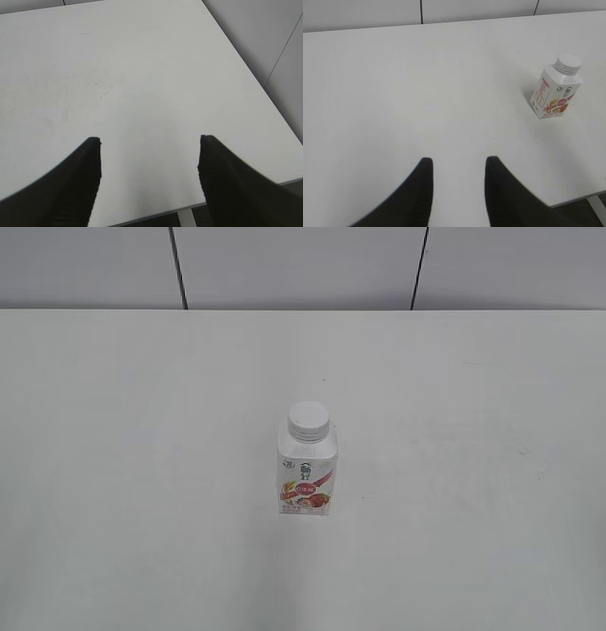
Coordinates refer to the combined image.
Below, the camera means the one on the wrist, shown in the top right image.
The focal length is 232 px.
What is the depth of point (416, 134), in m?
0.358
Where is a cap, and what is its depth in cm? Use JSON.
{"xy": [567, 64], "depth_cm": 32.1}
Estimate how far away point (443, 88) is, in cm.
43.0
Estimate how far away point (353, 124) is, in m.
0.365
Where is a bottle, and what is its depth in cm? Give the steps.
Location: (554, 92)
Opposite edges: (539, 118), (573, 55)
Span in pixels = √((573 − 539)² + (118 − 55)²) = 72 px
True span ≈ 10.9 cm
Distance = focal length × true span / span in pixels = 232 × 10.9 / 72 = 35.1 cm
